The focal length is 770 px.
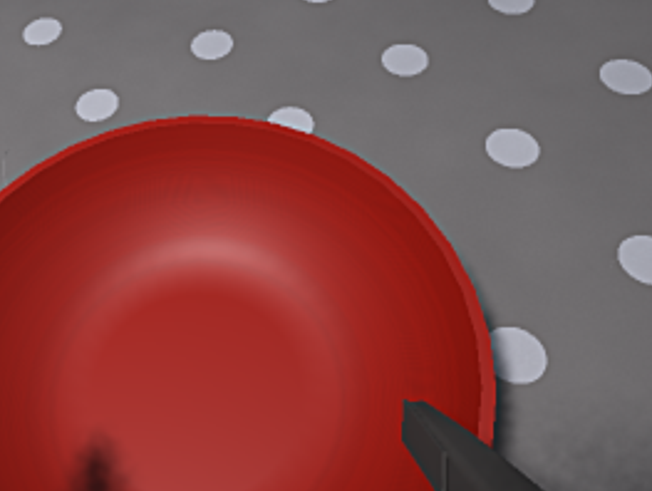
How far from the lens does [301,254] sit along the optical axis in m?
0.233

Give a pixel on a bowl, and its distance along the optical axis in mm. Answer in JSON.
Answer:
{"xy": [194, 407], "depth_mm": 215}

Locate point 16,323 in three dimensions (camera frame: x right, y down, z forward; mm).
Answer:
(-90, 23, 214)

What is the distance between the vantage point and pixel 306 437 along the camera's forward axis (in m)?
0.212

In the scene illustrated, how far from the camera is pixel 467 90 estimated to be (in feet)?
0.926

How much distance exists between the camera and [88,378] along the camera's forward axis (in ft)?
0.713

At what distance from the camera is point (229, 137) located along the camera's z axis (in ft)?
0.749

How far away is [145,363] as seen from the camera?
0.220 m

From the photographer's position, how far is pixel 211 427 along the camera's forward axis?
0.212 m

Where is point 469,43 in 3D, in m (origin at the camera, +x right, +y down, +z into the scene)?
(0.052, -0.076, 0.295)

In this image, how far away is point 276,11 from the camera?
304 mm
